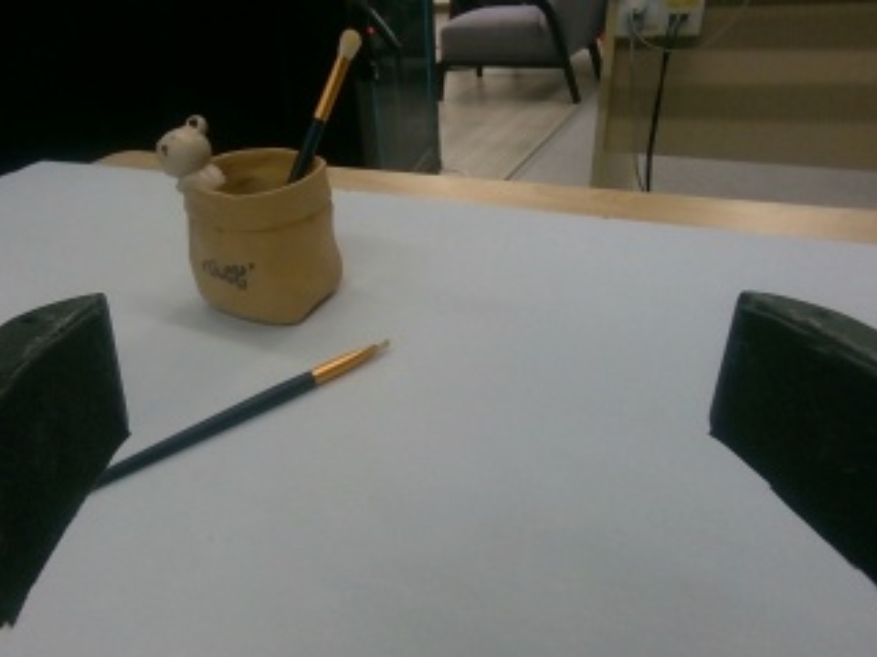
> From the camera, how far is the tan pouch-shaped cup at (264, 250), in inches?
11.8 inches
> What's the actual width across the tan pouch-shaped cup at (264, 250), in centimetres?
7.6 centimetres
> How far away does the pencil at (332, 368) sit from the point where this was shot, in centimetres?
28.2 centimetres
